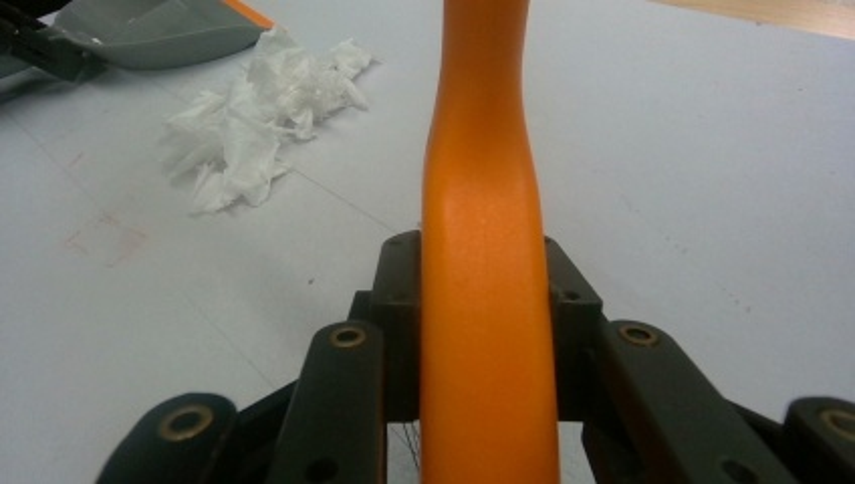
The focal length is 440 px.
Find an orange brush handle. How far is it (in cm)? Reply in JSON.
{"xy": [489, 372], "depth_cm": 7.0}
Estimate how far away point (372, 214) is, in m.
0.239
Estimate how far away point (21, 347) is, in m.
0.208
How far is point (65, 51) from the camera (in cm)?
34.6
